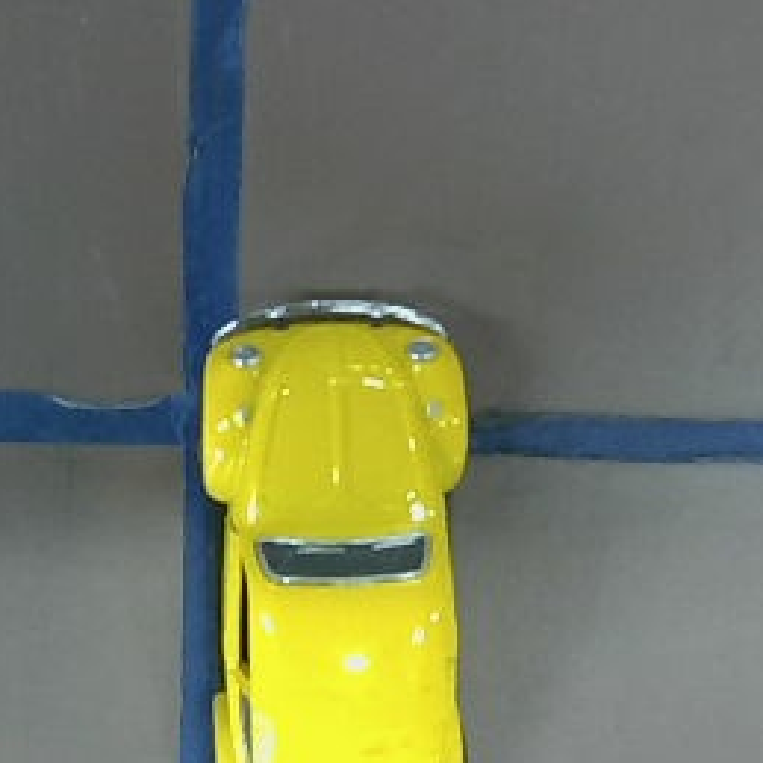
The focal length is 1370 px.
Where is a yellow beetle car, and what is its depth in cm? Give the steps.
Position in the image: (334, 419)
Edges: (222, 596), (452, 596)
Apparent size = 452 − 222 = 230 px
Actual size ≈ 4.1 cm
Depth = focal length × actual size / apparent size = 1370 × 4.1 / 230 = 24.4 cm
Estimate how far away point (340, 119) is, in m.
0.252
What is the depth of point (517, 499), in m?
0.269
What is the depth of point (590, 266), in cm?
26.0
